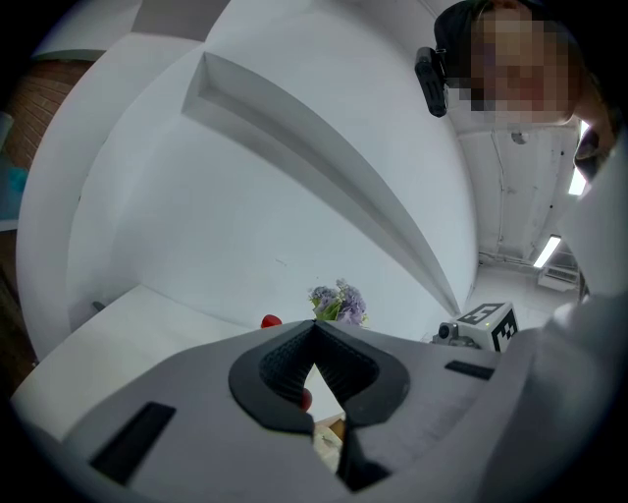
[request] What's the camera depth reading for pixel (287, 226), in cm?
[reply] ~53.8 cm.
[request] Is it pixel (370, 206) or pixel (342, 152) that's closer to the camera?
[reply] Pixel (342, 152).
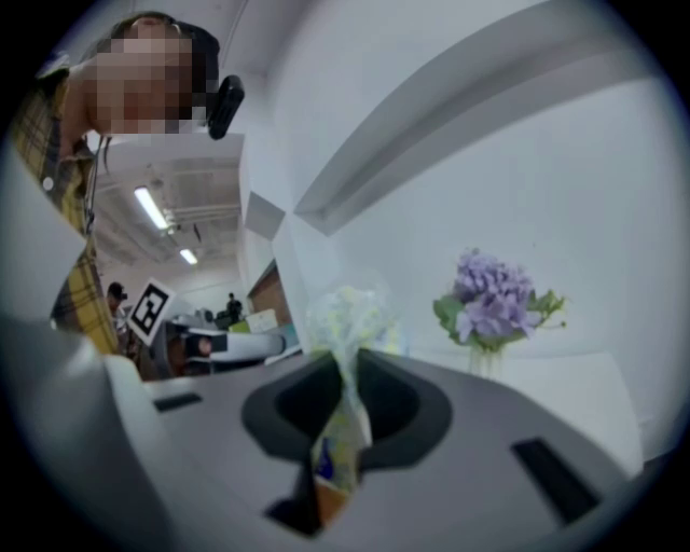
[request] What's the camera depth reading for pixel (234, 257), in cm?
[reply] ~525.6 cm.
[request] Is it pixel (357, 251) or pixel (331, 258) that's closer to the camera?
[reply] Pixel (357, 251).
